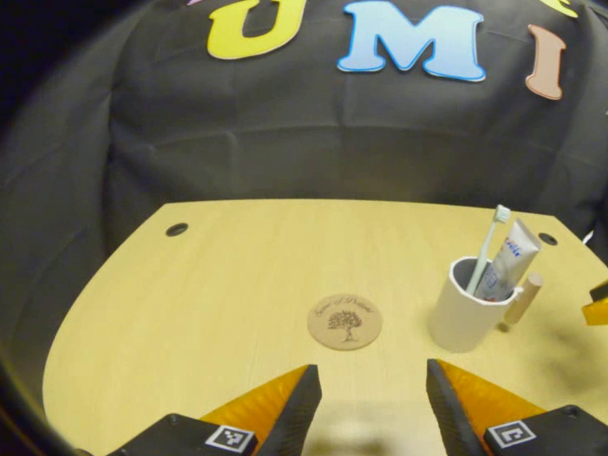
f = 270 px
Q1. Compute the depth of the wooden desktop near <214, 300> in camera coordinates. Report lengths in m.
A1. About 0.370 metres.

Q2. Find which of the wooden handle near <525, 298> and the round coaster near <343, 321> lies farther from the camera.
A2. The round coaster.

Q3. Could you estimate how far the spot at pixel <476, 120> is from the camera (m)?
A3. About 0.539 metres.

